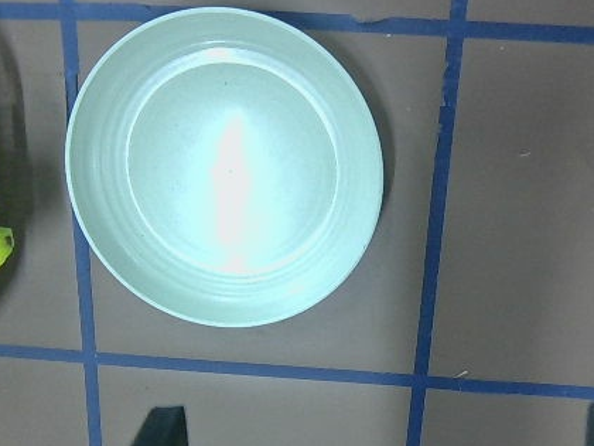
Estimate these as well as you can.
1. Looking at this photo, is the surface at (427, 82) farther from the camera than the surface at (181, 373)? True or false?
False
2. Guess how far the surface at (511, 184) is from the lens. Answer in inches. Number only.
16.5
3. What's the depth to the surface at (226, 183)? Answer in inches. Number only.
17.2
